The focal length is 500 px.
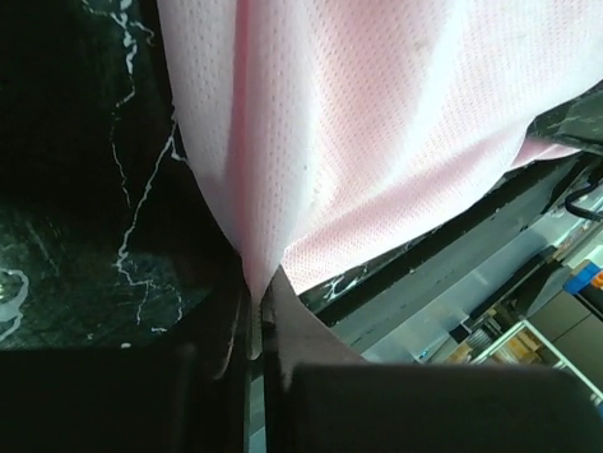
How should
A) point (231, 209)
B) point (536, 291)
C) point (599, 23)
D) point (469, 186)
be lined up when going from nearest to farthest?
point (231, 209)
point (599, 23)
point (469, 186)
point (536, 291)

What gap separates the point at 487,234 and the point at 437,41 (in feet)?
0.999

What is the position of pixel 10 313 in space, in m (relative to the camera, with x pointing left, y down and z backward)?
(0.062, 0.018, -0.102)

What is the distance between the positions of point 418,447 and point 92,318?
0.110 m

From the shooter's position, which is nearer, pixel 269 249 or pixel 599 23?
pixel 269 249

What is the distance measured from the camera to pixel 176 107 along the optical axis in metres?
0.089

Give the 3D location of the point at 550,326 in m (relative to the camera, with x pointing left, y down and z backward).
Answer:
(-1.918, 0.766, -4.008)

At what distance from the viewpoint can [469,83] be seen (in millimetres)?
139

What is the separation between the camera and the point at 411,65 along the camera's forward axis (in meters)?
0.112

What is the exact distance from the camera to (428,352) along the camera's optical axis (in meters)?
0.870

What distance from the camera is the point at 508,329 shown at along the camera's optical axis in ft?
12.700

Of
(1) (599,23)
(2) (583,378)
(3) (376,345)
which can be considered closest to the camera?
(1) (599,23)

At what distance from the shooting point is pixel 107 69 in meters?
0.074

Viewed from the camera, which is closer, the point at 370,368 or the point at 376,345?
the point at 370,368

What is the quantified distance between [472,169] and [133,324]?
0.126 m

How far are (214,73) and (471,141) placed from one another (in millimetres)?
108

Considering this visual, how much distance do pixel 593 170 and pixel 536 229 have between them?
11.3 centimetres

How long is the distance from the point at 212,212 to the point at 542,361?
13.715 ft

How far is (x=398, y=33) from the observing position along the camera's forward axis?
0.337ft

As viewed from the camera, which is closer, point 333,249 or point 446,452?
point 446,452

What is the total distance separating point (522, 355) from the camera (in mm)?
3753

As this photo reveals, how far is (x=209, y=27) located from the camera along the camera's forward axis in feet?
0.252

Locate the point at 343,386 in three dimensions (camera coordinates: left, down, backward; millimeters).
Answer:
(-3, 11, -35)
